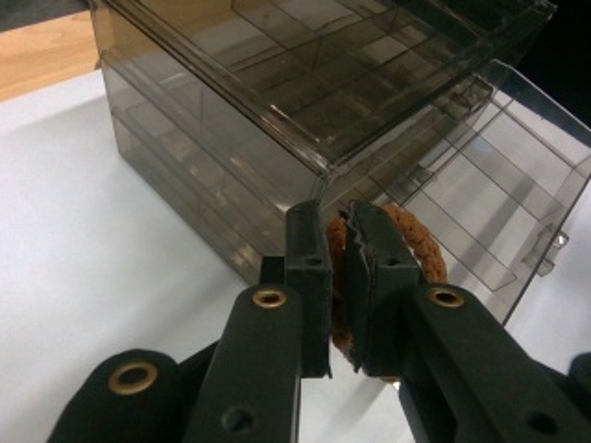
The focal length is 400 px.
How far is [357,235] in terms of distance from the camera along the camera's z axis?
91 mm

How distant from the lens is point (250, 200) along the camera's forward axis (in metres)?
0.166

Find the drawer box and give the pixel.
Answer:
[274, 102]

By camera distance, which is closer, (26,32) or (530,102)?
(530,102)

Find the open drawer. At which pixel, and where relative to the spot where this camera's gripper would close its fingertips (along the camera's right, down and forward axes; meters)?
(497, 211), offset (0.134, -0.015, 0.170)

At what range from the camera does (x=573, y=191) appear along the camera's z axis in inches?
9.20

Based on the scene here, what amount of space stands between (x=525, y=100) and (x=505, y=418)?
29.8 cm

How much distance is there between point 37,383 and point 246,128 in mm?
136

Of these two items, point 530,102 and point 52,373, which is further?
point 530,102

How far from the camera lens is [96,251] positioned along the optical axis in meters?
0.203

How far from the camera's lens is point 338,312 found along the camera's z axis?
96mm

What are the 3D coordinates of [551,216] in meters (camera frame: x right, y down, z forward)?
(0.147, -0.003, 0.229)

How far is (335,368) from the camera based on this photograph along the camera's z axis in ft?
0.640

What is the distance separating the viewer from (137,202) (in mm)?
225

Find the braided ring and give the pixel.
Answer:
(420, 242)

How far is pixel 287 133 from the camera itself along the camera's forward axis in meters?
0.131

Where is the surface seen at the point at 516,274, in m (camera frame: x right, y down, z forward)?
(0.110, 0.026, 0.198)

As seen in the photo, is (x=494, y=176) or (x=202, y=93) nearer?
(x=202, y=93)

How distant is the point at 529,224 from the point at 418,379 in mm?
255
